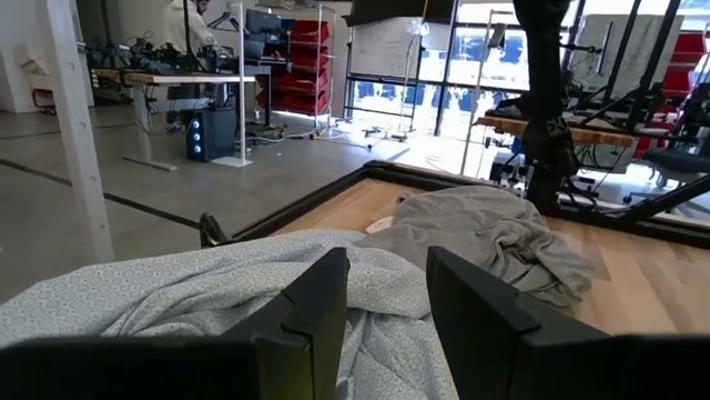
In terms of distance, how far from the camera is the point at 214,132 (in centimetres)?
385.7

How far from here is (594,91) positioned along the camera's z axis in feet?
8.695

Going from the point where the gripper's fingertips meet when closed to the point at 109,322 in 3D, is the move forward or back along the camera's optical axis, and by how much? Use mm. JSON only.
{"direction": "forward", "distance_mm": 149}

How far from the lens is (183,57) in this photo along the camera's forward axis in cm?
361.3

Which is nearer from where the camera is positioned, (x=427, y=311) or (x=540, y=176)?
(x=427, y=311)

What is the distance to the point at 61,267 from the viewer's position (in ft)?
5.626

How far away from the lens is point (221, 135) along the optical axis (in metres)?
3.943

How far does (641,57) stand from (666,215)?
2.459 metres

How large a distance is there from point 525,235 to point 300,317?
0.444m

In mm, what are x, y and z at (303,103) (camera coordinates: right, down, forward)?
(-823, -1520, 5448)

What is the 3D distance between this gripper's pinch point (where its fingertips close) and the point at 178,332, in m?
0.209

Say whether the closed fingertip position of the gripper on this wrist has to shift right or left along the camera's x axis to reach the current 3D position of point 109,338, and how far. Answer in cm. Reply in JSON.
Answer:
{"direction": "left", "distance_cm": 3.5}

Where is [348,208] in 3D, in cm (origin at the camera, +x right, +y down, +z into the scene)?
(-1.6, 0.8, 67.5)

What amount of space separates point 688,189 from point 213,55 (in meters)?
4.083

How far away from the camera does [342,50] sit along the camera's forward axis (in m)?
5.158

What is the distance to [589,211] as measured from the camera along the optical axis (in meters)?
0.676

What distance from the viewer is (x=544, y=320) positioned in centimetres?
6.3

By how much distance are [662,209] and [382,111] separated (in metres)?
4.684

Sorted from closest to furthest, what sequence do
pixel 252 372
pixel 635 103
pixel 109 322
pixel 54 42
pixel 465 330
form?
pixel 252 372 < pixel 465 330 < pixel 109 322 < pixel 54 42 < pixel 635 103

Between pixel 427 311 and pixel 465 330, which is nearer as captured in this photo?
pixel 465 330

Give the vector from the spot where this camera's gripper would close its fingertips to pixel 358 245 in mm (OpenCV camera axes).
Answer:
(-9, 34, 361)

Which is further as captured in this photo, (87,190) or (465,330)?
(87,190)

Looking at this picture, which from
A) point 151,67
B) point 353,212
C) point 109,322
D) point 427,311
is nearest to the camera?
point 109,322

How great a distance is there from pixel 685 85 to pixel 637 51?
0.920 metres

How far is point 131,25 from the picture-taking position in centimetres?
434.1

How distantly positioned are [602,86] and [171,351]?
3326 mm

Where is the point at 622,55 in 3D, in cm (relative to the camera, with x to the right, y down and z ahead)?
(188.4, -105.9, 252.4)
